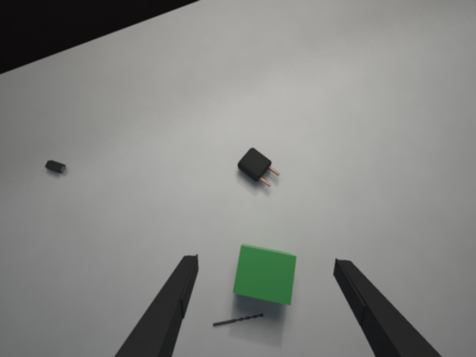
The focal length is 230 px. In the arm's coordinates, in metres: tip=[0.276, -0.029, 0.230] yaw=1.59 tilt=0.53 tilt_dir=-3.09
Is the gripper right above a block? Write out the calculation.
Block: at (265, 274)
Where the gripper would land: (255, 245)
Error right in the image ≈ 0.008 m
Error up in the image ≈ -0.026 m
Image right, in the arm's axes = (cos(yaw), sin(yaw)) = (cos(1.59), sin(1.59)) = (-0.019, 1.000)
Image up, in the arm's axes = (-sin(yaw), cos(yaw)) = (-1.000, -0.019)
Move = error right · image right + error up · image up = 0.008 · (-0.019, 1.000) + (-0.026) · (-1.000, -0.019) = (0.026, 0.008) m
New position = tip + move = (0.276, -0.029) + (0.026, 0.008) = (0.302, -0.021) m
Distance to move = √(0.026² + 0.008²) = 0.027 m
Lined up (within 0.02 m)? 0.027 ≥ 0.02, so no
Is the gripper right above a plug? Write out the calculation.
Plug: at (55, 166)
Where the gripper would land: (255, 245)
Error right in the image ≈ -0.281 m
Error up in the image ≈ 0.099 m
Image right, in the arm's axes = (cos(yaw), sin(yaw)) = (cos(1.59), sin(1.59)) = (-0.019, 1.000)
Image up, in the arm's axes = (-sin(yaw), cos(yaw)) = (-1.000, -0.019)
Move = error right · image right + error up · image up = -0.281 · (-0.019, 1.000) + 0.099 · (-1.000, -0.019) = (-0.094, -0.283) m
New position = tip + move = (0.276, -0.029) + (-0.094, -0.283) = (0.182, -0.312) m
Distance to move = √((-0.094)² + (-0.283)²) = 0.298 m
Lined up (within 0.02 m)? 0.298 ≥ 0.02, so no
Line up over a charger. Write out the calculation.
Charger: at (256, 165)
Where the gripper would land: (255, 245)
Error right in the image ≈ -0.001 m
Error up in the image ≈ 0.099 m
Image right, in the arm's axes = (cos(yaw), sin(yaw)) = (cos(1.59), sin(1.59)) = (-0.019, 1.000)
Image up, in the arm's axes = (-sin(yaw), cos(yaw)) = (-1.000, -0.019)
Move = error right · image right + error up · image up = -0.001 · (-0.019, 1.000) + 0.099 · (-1.000, -0.019) = (-0.099, -0.003) m
New position = tip + move = (0.276, -0.029) + (-0.099, -0.003) = (0.177, -0.032) m
Distance to move = √((-0.099)² + (-0.003)²) = 0.099 m
Lined up to begin with (within 0.02 m)? 0.099 ≥ 0.02, so no
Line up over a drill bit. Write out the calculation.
Drill bit: at (236, 320)
Where the gripper would land: (255, 245)
Error right in the image ≈ -0.023 m
Error up in the image ≈ -0.086 m
Image right, in the arm's axes = (cos(yaw), sin(yaw)) = (cos(1.59), sin(1.59)) = (-0.019, 1.000)
Image up, in the arm's axes = (-sin(yaw), cos(yaw)) = (-1.000, -0.019)
Move = error right · image right + error up · image up = -0.023 · (-0.019, 1.000) + (-0.086) · (-1.000, -0.019) = (0.086, -0.021) m
New position = tip + move = (0.276, -0.029) + (0.086, -0.021) = (0.362, -0.050) m
Distance to move = √(0.086² + (-0.021)²) = 0.089 m
Lined up to begin with (within 0.02 m)? 0.089 ≥ 0.02, so no
